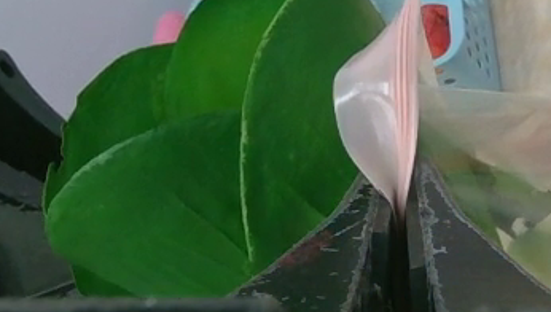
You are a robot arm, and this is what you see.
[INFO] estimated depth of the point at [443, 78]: 45 centimetres
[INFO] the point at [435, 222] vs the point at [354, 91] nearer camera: the point at [435, 222]
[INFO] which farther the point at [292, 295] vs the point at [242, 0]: the point at [242, 0]
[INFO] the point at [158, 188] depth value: 15 centimetres
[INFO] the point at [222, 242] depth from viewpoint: 15 centimetres
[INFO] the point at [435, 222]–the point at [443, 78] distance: 36 centimetres
